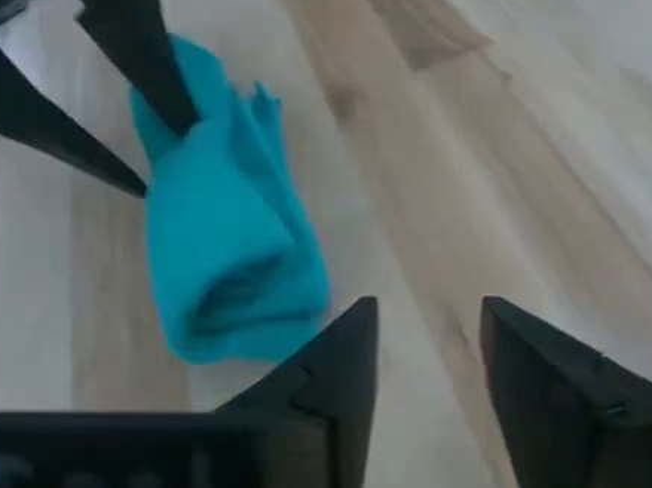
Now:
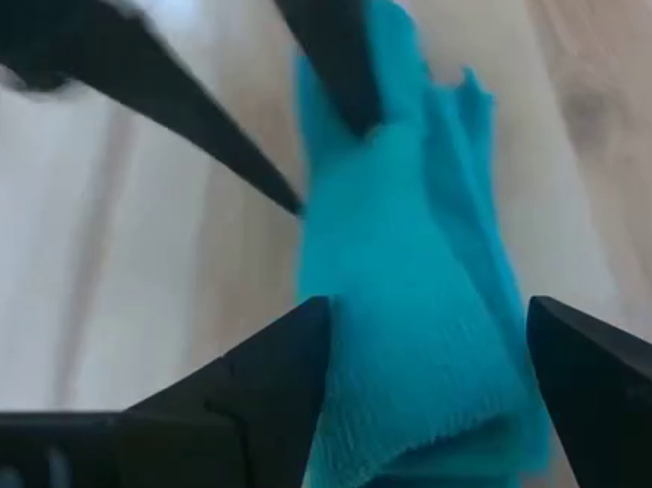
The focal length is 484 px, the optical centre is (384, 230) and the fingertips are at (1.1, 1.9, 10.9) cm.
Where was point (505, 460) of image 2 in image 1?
[298, 296]
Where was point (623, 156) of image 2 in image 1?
[367, 125]
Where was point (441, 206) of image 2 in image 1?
[248, 171]
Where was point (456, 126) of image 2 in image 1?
[255, 119]
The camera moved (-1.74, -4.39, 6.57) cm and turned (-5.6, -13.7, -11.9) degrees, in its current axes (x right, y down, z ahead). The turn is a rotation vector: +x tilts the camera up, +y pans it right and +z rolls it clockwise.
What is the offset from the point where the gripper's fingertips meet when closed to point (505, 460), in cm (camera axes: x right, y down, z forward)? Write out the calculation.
In image 1: (298, 296)
Lens distortion: small
Corrected for the turn = (298, 296) rotated by (5.6, 13.7, 11.9) degrees = (408, 241)
Parallax in y = 241 − 460 = -219 px
Pixels from centre = 241 − 230 = 11 px
Depth = (focal length × move down − pixels from centre × move ahead) / parallax = (484 × (-4.39) − 11 × 6.57) / (-219) = (-2124.76 − 72.27) / (-219) = -2197.03 / (-219) = 10.0 cm
Right of the camera = (x − centre x) × depth / focal length = (505 − 384) × 10.0 / 484 = 2.5 cm
Down from the camera = (y − centre y) × depth / focal length = (460 − 230) × 10.0 / 484 = 4.8 cm
Offset = (right, down, depth) − fingertips = (2.5, 4.8, 10.0) − (1.1, 1.9, 10.9) = (1.4, 2.9, -0.9) cm
Between the fingers? no
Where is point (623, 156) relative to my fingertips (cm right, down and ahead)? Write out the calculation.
In image 1: (367, 125)
Lens distortion: small
Corrected for the turn = (367, 125) rotated by (5.6, 13.7, 11.9) degrees = (513, 82)
Parallax in x = 513 − 623 = -110 px
Pixels from centre = 513 − 384 = 129 px
Depth = (focal length × move right − pixels from centre × move ahead) / parallax = (484 × (-1.74) − 129 × 6.57) / (-110) = (-842.16 − 847.53) / (-110) = -1689.69 / (-110) = 15.4 cm
Right of the camera = (x − centre x) × depth / focal length = (623 − 384) × 15.4 / 484 = 7.6 cm
Down from the camera = (y − centre y) × depth / focal length = (156 − 230) × 15.4 / 484 = -2.4 cm
Offset = (right, down, depth) − fingertips = (7.6, -2.4, 15.4) − (1.1, 1.9, 10.9) = (6.5, -4.3, 4.5) cm
Between the fingers? no
